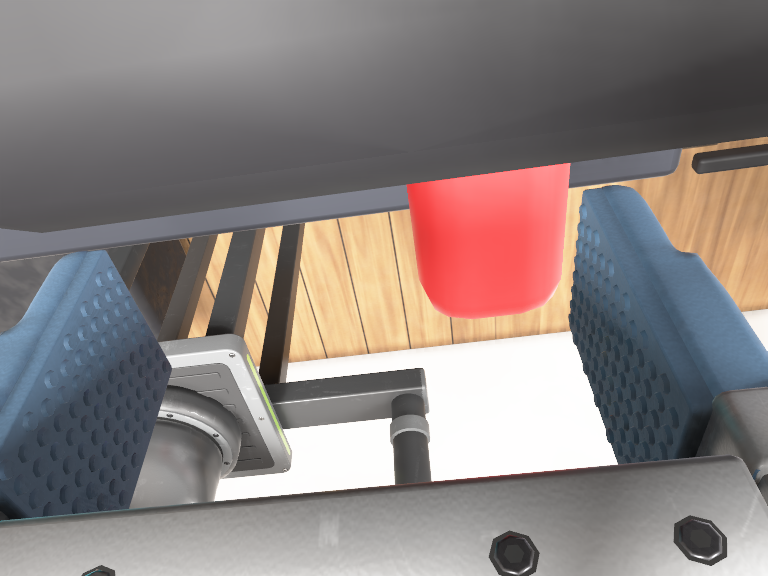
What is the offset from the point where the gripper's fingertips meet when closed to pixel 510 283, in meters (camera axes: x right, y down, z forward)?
(0.056, -0.002, 0.100)

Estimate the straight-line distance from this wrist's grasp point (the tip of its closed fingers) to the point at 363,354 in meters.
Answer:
1.729

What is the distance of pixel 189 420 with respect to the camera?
0.508 meters

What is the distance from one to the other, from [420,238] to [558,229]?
0.168ft

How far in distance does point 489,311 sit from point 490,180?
0.206 ft

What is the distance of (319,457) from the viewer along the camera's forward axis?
1.597 metres

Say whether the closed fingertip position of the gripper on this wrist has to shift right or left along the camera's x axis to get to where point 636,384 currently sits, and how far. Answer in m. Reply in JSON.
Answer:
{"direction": "right", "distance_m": 0.047}

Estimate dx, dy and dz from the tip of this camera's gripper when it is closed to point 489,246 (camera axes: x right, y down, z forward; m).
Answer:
(0.045, -0.015, 0.088)

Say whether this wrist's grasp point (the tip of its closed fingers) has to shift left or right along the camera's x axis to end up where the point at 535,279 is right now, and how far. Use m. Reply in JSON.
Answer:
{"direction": "right", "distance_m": 0.065}

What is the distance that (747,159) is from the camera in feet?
4.343

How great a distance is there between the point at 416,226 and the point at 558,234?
5.3 centimetres

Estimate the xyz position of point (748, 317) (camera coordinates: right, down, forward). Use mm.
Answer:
(1059, 86, 1747)

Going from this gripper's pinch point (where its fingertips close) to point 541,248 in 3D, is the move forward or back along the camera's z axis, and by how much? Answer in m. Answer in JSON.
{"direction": "forward", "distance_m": 0.092}

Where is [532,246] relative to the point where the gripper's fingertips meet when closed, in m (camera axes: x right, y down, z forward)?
(0.061, -0.015, 0.090)

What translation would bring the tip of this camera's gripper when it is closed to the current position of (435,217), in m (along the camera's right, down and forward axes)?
(0.025, -0.025, 0.083)

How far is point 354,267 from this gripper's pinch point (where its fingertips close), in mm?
1490

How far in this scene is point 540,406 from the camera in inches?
63.78

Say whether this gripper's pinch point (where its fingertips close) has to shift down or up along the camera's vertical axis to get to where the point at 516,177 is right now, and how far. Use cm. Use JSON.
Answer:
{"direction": "up", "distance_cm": 3.7}

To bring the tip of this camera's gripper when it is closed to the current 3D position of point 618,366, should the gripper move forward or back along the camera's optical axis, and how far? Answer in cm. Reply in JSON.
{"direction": "back", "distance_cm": 2.6}

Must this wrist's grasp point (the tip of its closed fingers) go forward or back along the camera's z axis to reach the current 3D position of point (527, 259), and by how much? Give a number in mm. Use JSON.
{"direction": "forward", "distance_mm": 93}
